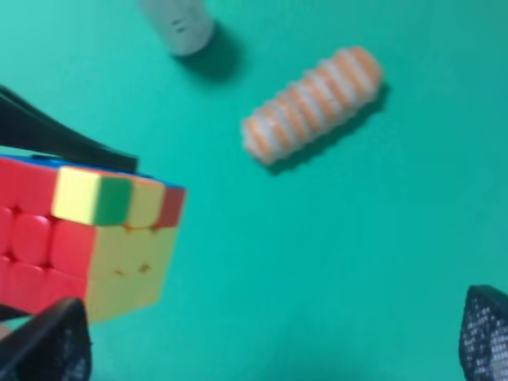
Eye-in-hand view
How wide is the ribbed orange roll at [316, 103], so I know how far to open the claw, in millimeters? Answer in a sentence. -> In reality, the ribbed orange roll at [316, 103] is 57 mm wide.
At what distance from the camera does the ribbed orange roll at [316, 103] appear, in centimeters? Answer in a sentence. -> The depth of the ribbed orange roll at [316, 103] is 46.1 cm.
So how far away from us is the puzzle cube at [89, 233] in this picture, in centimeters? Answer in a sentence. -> The puzzle cube at [89, 233] is at a depth of 18.4 cm.
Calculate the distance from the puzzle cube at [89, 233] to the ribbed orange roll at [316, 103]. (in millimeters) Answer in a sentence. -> Between the puzzle cube at [89, 233] and the ribbed orange roll at [316, 103], the distance is 318 mm.
